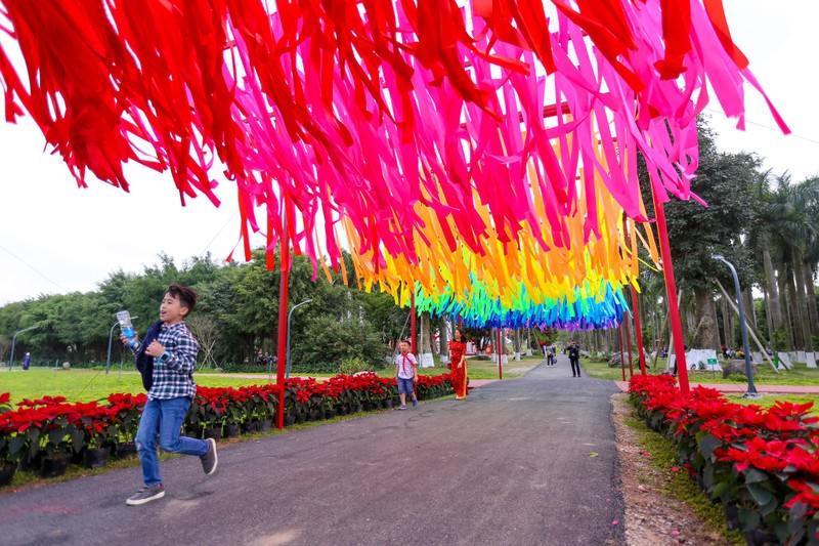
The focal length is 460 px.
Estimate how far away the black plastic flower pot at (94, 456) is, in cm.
432.8
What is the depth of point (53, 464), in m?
3.963
